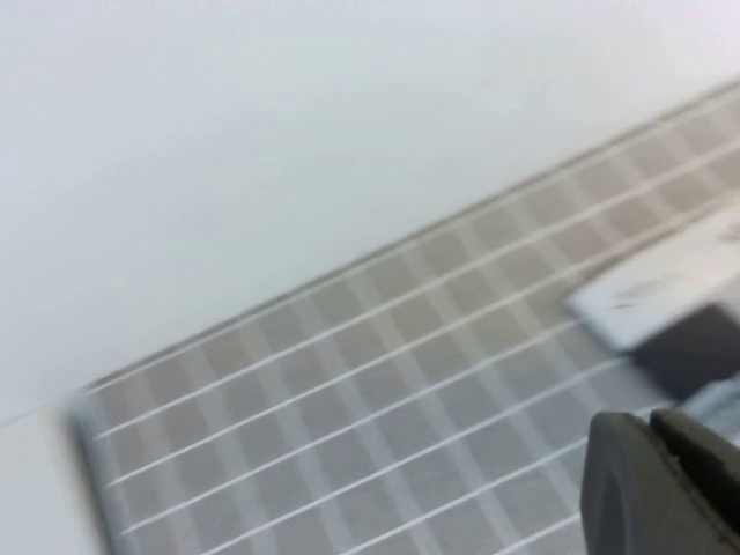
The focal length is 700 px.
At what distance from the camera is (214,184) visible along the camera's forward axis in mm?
508

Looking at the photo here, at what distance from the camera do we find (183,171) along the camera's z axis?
48.9 centimetres

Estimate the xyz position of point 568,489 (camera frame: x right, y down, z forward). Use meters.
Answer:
(0.137, 0.137, 0.473)

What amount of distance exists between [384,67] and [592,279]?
239mm

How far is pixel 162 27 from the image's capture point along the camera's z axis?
409mm

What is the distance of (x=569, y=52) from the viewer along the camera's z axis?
21.62 inches

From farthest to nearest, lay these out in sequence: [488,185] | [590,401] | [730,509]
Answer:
[488,185], [590,401], [730,509]

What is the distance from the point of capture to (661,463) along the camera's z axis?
0.091 meters

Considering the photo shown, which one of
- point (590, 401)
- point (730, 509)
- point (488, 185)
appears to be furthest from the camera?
point (488, 185)

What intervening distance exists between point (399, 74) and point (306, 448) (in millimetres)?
284

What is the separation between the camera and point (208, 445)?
0.550 metres

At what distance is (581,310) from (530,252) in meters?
0.070

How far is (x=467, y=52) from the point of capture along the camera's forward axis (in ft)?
1.681

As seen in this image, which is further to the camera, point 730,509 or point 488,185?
point 488,185

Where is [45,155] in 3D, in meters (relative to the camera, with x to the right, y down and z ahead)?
(-0.200, -0.083, 0.441)

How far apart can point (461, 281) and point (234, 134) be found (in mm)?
227

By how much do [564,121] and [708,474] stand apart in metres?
0.552

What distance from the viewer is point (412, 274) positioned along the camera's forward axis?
0.606 metres

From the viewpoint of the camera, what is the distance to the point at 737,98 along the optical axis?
2.119 ft

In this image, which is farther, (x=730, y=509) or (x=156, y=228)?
(x=156, y=228)

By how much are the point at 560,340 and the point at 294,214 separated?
0.231 metres

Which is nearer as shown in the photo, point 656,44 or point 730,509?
point 730,509

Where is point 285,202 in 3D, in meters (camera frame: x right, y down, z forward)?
(-0.063, -0.066, 0.547)
